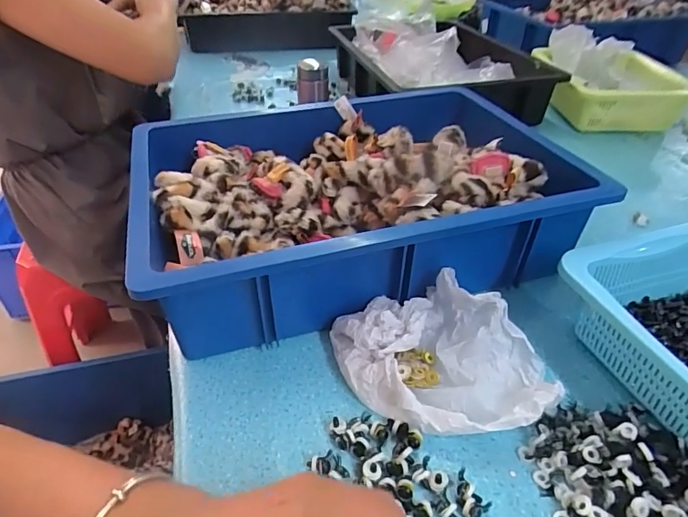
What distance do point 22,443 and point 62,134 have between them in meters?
0.620

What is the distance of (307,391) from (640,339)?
10.58 inches

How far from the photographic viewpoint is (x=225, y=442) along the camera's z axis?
0.354 metres

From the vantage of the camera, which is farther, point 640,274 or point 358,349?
point 640,274

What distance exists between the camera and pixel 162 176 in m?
0.454

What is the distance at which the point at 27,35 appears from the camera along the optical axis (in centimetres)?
61.6

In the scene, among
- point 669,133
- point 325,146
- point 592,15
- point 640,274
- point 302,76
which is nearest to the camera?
point 640,274

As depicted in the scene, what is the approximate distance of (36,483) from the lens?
264 mm

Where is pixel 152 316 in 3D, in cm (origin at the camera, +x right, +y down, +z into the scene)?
(-41.4, 12.6, 97.7)

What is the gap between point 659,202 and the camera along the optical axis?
0.666 metres

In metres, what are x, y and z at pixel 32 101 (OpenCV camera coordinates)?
(-0.474, -0.238, 0.686)

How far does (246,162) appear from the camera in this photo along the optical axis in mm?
560

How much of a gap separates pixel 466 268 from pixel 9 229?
1.479 meters

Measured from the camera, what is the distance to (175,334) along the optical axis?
0.395m

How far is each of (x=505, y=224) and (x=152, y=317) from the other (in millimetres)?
807

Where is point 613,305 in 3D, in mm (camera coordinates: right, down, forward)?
(219, 39, 380)

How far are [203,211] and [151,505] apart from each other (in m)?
0.270

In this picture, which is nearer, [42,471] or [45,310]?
[42,471]

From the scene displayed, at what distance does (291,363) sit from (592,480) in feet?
0.808

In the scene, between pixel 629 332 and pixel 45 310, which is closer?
pixel 629 332

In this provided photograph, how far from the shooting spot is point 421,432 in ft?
1.172

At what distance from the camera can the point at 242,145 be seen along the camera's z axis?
56.5cm

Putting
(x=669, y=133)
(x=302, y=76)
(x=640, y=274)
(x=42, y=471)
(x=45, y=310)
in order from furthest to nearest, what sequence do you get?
(x=45, y=310), (x=669, y=133), (x=302, y=76), (x=640, y=274), (x=42, y=471)
